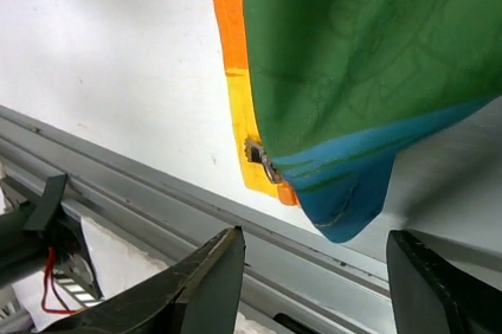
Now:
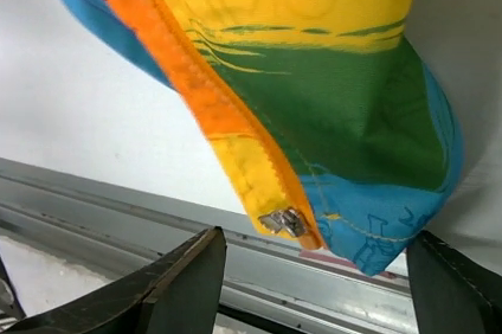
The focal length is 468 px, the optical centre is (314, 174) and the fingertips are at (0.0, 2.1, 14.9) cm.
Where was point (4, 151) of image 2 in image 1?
[96, 136]
